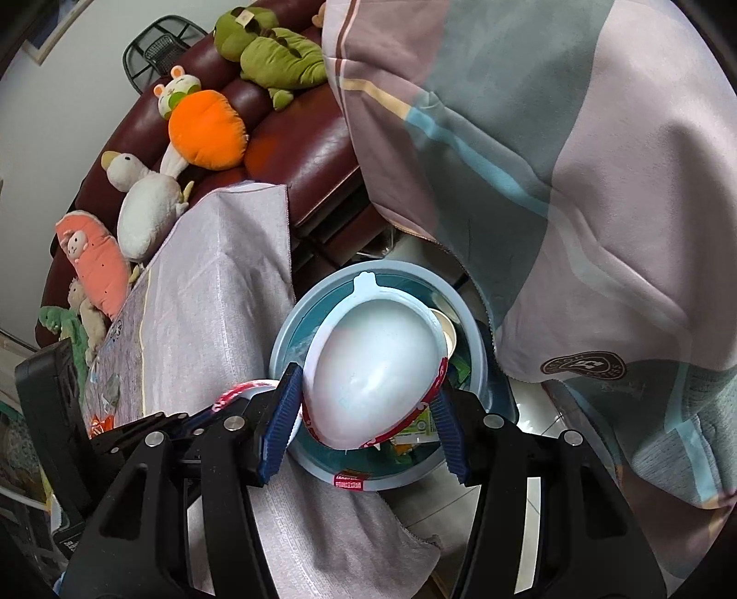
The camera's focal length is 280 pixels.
1. How far does the point at [489, 138] sit from the point at [287, 396]? I need it in millimeters.
Approximately 164 mm
2. Give a pixel on the bin, and its distance along the optical axis in millimeters. If something is missing from the image, reply 'N/A'.
[281, 349], 314 mm
3. Give me the depth of the point at [565, 189]. I need it in millimeters.
Approximately 96 mm
